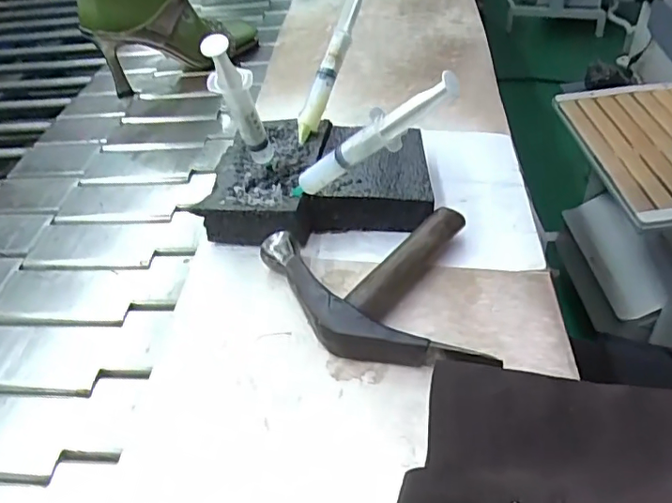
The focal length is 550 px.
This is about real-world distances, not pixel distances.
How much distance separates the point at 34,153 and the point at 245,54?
0.330 meters

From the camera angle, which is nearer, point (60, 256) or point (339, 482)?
point (339, 482)

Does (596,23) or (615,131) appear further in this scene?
(596,23)

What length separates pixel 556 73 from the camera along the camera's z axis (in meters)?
1.910

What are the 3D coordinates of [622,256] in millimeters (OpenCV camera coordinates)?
(562, 10, 1073)

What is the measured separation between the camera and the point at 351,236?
0.402m

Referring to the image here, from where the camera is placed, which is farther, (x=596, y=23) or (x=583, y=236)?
(x=596, y=23)

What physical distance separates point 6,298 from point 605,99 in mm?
996

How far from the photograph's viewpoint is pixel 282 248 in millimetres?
367

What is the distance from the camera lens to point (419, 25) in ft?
2.164

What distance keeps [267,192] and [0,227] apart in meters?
0.317

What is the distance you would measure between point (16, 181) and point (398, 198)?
0.464 metres

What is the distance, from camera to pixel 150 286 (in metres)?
0.464

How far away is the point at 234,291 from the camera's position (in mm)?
385

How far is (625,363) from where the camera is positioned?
19.45 inches

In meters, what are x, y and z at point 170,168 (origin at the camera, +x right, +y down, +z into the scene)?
(-0.187, -0.094, 0.617)

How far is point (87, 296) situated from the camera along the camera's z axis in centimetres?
46.5

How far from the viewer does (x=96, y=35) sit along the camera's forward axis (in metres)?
0.691

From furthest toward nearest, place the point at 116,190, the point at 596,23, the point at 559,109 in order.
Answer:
the point at 596,23 → the point at 559,109 → the point at 116,190

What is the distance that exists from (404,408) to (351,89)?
1.163 feet

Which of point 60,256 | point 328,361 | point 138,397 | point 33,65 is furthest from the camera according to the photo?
point 33,65

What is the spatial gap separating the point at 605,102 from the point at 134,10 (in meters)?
0.810

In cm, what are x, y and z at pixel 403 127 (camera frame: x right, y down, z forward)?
(3.9, -7.2, 31.8)
